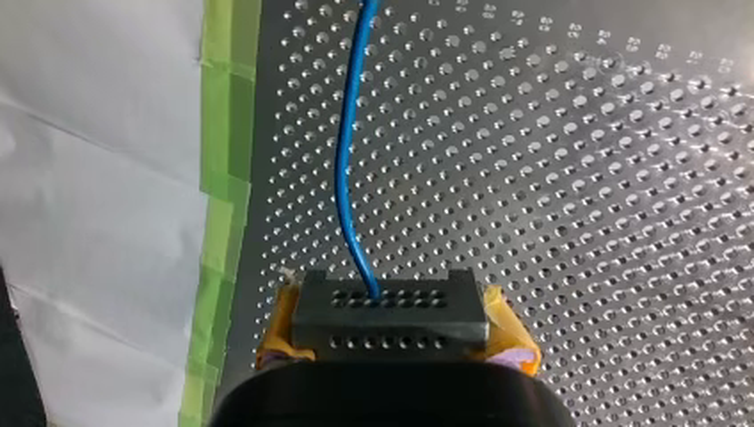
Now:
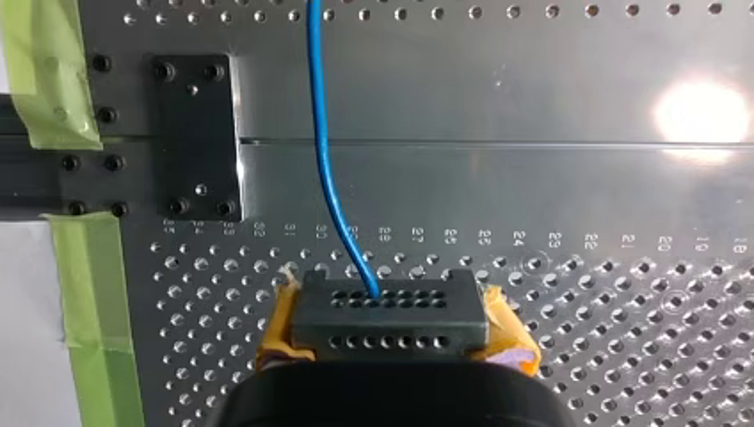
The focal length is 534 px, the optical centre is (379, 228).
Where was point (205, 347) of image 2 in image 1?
[315, 88]
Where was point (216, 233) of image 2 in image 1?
out of view
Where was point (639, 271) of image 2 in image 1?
[698, 87]
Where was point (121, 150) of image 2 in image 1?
out of view
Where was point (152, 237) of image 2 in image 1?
out of view
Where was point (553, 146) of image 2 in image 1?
out of view
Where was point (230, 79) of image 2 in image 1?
out of view
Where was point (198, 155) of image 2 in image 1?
out of view
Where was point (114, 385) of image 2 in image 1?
[234, 106]
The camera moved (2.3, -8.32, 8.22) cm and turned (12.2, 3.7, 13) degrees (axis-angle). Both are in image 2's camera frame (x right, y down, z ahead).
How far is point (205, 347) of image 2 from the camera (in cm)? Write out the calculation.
Same point in image 1: (315, 88)
Lens distortion: small
With the camera's turn undone = (315, 88) rotated by (-12.2, -3.7, -13) degrees = (266, 224)
Disparity in y = 224 - 347 = -123 px
Pixels from centre = 224 - 228 = -4 px
Depth = (focal length × move down - pixels from centre × move ahead) / disparity = (534 × (-8.32) - (-4) × 8.22) / (-123) = (-4442.88 - (-32.88)) / (-123) = -4410 / (-123) = 35.9 cm
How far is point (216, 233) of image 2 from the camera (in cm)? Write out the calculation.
Same point in image 1: out of view, so can't triangulate
Depth ≈ 34.1 cm
